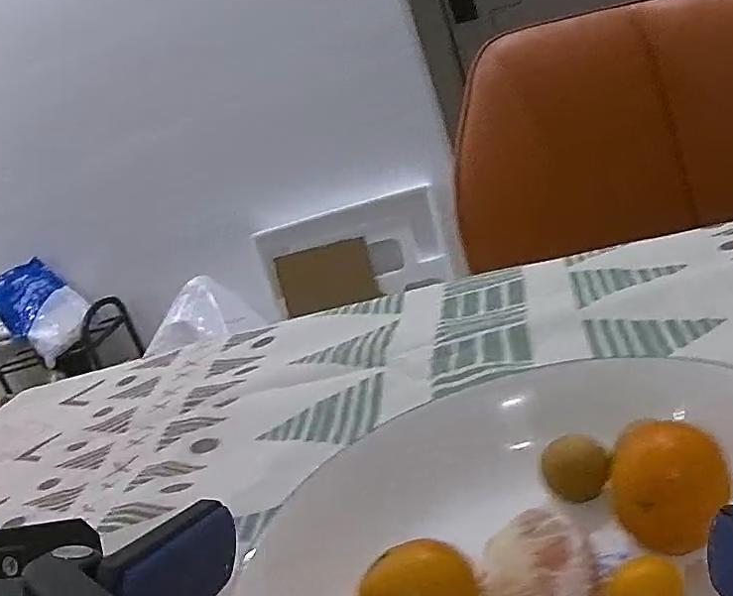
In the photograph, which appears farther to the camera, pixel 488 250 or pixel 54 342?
pixel 54 342

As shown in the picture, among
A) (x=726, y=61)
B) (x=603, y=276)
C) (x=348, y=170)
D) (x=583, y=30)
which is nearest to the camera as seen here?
(x=603, y=276)

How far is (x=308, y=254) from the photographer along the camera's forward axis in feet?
6.02

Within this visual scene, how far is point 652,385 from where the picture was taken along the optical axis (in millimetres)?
271

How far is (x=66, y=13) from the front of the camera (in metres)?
1.77

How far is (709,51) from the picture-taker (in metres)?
0.69

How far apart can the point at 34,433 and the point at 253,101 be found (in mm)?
1352

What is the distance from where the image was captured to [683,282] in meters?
0.41

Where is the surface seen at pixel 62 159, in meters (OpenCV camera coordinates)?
(-0.859, -0.390, 1.937)

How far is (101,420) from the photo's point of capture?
1.730ft

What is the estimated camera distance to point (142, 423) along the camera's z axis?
49.4 cm

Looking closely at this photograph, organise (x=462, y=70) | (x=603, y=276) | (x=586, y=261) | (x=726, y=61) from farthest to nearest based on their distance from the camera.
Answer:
(x=462, y=70) → (x=726, y=61) → (x=586, y=261) → (x=603, y=276)

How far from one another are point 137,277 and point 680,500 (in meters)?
1.97

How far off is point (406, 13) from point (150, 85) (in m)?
0.68

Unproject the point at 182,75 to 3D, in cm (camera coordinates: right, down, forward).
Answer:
(-47.7, -56.0, 178.5)

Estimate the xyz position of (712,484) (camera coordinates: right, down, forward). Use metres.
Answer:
(0.107, 0.058, 0.207)

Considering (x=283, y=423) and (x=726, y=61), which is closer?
(x=283, y=423)

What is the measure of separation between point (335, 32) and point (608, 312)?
142.9cm

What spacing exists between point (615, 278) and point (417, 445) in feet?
0.72

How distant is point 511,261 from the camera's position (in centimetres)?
68.3

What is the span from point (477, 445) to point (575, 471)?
46 millimetres

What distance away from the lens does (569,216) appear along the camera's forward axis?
0.70 metres

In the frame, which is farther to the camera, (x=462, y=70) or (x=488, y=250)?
(x=462, y=70)
